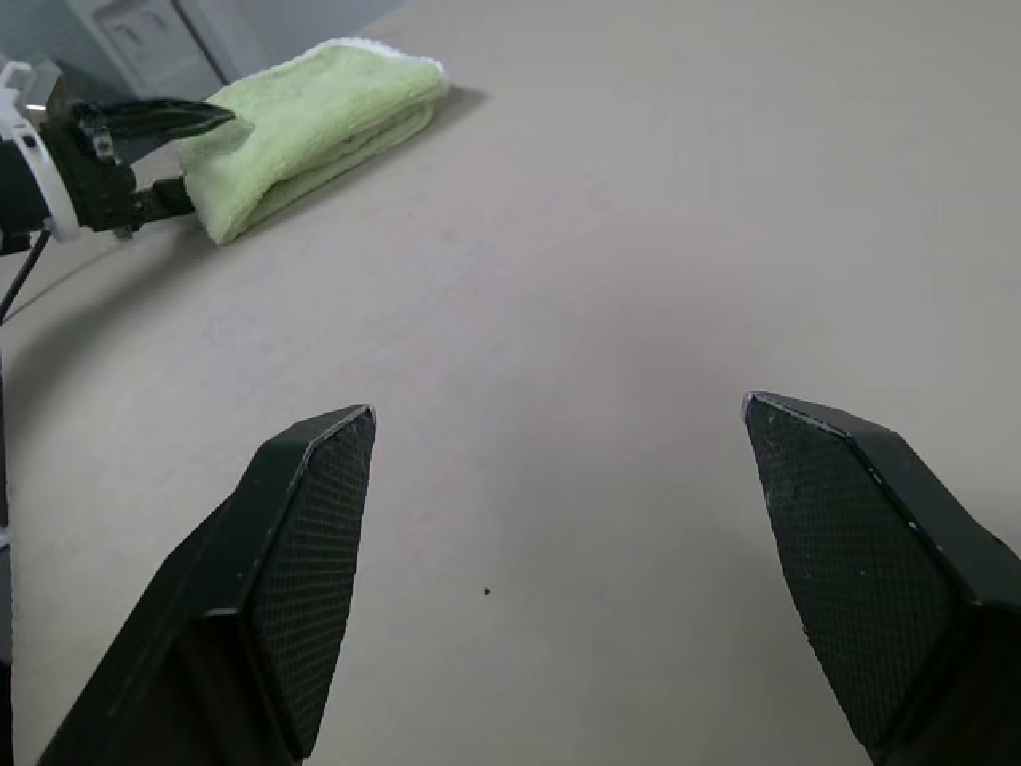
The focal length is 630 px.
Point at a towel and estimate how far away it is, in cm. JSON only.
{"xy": [311, 128], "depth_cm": 36.1}
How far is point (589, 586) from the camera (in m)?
0.144
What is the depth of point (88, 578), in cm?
22.2
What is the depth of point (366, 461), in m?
0.099
